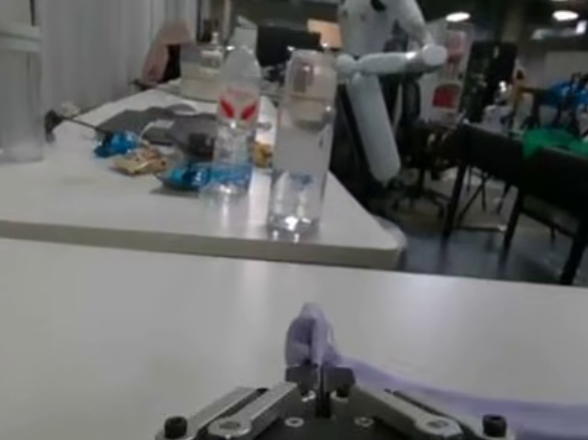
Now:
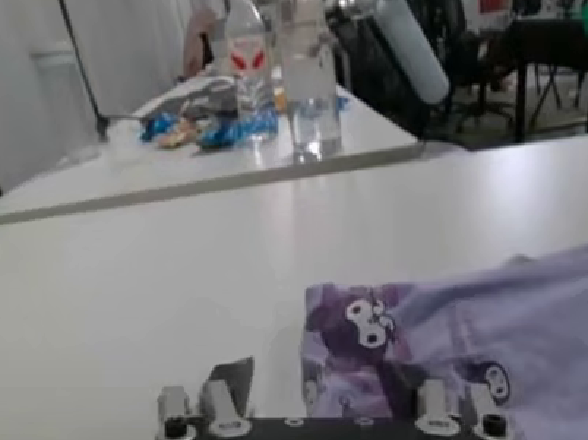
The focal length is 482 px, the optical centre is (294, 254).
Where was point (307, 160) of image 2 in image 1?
[283, 236]
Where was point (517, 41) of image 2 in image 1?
[465, 146]
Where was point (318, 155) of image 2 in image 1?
[294, 234]
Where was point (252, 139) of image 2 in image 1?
[220, 190]
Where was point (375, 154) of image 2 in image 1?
[352, 250]
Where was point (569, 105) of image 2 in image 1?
[492, 210]
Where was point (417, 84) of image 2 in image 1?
[371, 158]
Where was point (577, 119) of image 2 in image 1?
[498, 225]
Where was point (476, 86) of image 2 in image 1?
[416, 170]
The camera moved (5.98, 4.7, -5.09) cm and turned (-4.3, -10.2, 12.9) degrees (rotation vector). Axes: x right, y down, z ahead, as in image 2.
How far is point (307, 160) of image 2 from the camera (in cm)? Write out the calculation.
Match in image 1: (283, 236)
Lens distortion: small
Without the rotation = (283, 236) rotated by (4.3, 10.2, -12.9) degrees = (361, 193)
Shift in x = 361 - 307 = 54 px
Pixels from centre = 361 - 294 = 67 px
Depth = (focal length * move right - pixels from centre * move ahead) / shift = (482 * 5.98 - 67 * (-5.09)) / 54 = (2882.36 - (-341.03)) / 54 = 3223.39 / 54 = 59.7 cm
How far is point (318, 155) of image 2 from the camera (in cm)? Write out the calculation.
Match in image 1: (294, 234)
Lens distortion: small
Without the rotation = (294, 234) rotated by (4.3, 10.2, -12.9) degrees = (372, 188)
Shift in x = 372 - 318 = 54 px
Pixels from centre = 372 - 294 = 78 px
Depth = (focal length * move right - pixels from centre * move ahead) / shift = (482 * 5.98 - 78 * (-5.09)) / 54 = (2882.36 - (-397.02)) / 54 = 3279.38 / 54 = 60.7 cm
